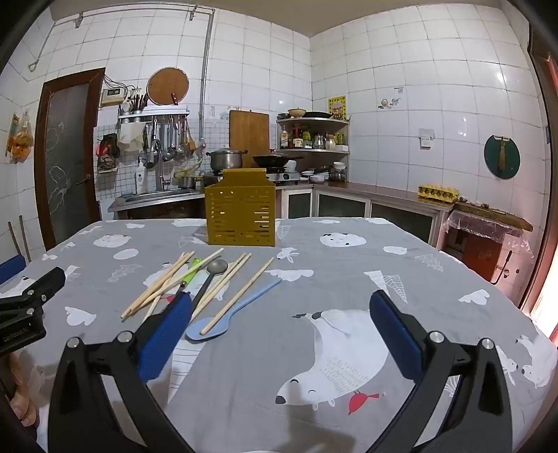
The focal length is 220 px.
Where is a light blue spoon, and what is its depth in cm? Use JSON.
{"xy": [217, 330], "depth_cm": 21.4}
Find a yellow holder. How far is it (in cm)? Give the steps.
Location: (241, 218)
Opposite edges: (205, 207), (274, 207)
Span in pixels = 274 - 205 = 69 px
Physical span ≈ 15.1 cm
Distance = focal length * physical span / span in pixels = 220 * 15.1 / 69 = 48.1 cm
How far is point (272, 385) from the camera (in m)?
0.152
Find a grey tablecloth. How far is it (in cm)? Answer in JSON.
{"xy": [314, 244], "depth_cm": 46.8}
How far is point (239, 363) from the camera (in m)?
0.174
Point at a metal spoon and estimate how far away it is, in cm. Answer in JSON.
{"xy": [213, 274], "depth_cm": 33.0}
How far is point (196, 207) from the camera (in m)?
1.315
